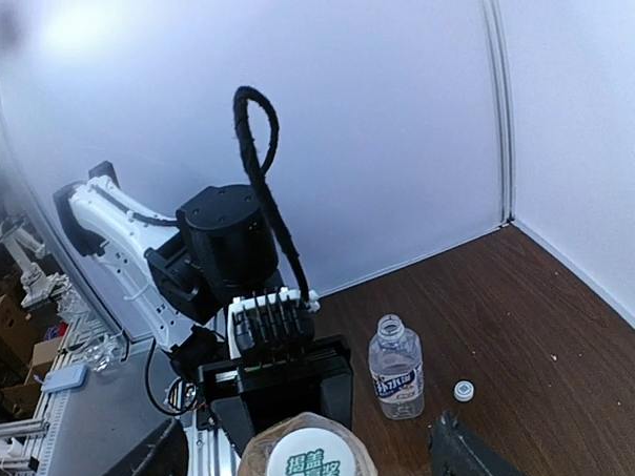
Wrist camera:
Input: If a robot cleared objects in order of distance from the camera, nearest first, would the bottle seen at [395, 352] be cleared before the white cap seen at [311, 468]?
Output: no
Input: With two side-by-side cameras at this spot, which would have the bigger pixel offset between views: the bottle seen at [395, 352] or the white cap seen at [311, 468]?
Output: the white cap
